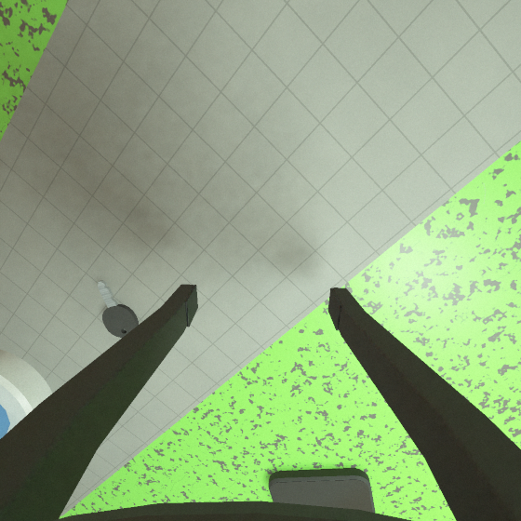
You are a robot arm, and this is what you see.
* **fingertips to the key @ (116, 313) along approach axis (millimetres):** 39
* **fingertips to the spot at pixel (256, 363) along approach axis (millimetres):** 32
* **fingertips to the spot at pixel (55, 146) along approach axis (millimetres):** 49
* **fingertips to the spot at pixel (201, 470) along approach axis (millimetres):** 32
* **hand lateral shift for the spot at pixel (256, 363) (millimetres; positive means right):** -5
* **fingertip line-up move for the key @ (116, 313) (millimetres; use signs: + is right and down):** (-99, 34)
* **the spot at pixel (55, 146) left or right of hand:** left
